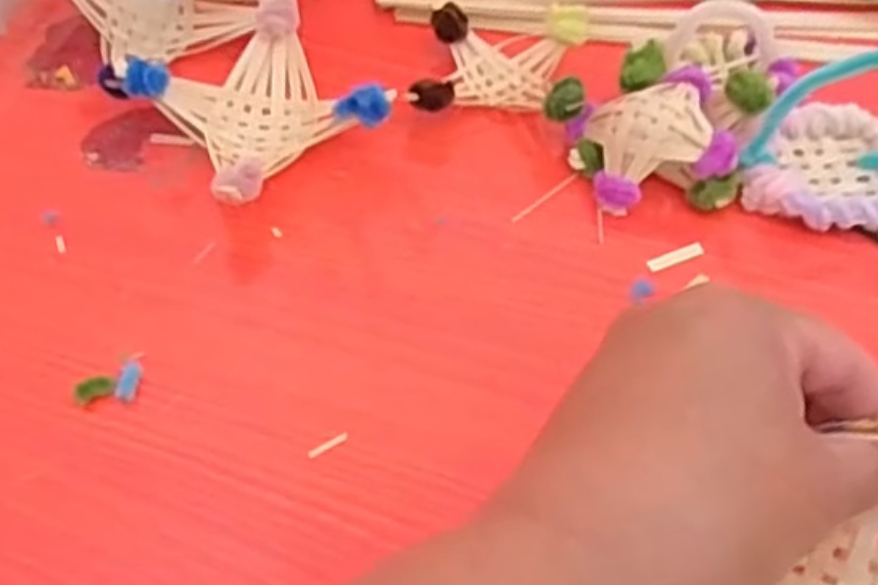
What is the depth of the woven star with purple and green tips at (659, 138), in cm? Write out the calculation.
Edges: (545, 100), (773, 100)
Actual size ≈ 9.0 cm
Size in the image = 773 − 545 = 228 px
Focal length ≈ 980 px
Depth = focal length × actual size ÷ size in the image = 980 × 9.0 ÷ 228 = 38.7 cm
